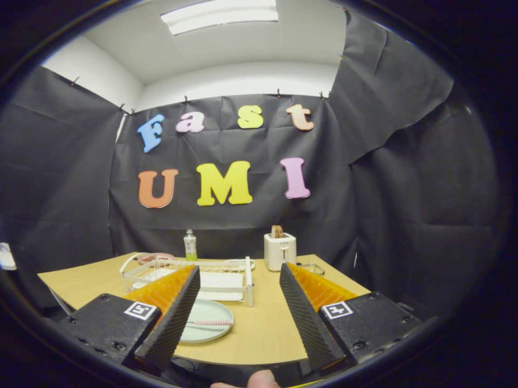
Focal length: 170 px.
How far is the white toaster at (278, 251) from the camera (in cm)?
69.6
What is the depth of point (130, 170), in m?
1.07
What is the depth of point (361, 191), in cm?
90.0
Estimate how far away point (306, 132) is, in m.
1.11
